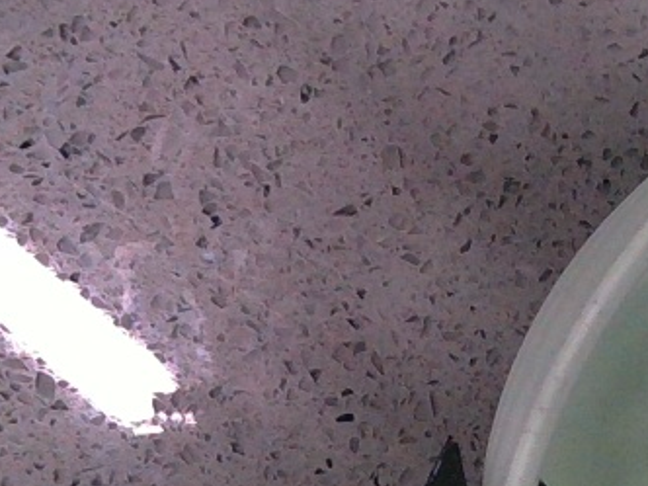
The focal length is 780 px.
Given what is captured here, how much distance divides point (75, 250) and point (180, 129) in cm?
2.5

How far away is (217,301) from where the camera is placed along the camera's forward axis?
0.422 feet

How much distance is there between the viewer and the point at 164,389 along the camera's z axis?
0.128m

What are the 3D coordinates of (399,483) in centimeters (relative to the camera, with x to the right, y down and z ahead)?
(1.3, 4.1, 13.1)

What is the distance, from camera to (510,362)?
132mm

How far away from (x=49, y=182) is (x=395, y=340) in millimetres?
61

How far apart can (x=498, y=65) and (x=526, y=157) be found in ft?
0.053

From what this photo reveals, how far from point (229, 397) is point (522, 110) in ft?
0.227

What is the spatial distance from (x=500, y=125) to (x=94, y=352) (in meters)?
0.077

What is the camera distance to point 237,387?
12.9 cm

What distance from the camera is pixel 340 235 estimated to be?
13.0 centimetres

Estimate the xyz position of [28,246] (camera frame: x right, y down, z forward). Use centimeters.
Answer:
(-4.6, 0.1, 12.7)

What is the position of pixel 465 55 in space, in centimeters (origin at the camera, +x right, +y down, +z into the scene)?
(2.4, -3.2, 13.2)

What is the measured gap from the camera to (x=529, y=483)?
0.246 ft

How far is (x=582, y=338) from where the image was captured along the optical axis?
0.074m

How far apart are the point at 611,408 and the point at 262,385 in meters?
0.056

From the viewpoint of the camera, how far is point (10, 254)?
0.126 metres

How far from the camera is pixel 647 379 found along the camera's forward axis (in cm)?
11.9
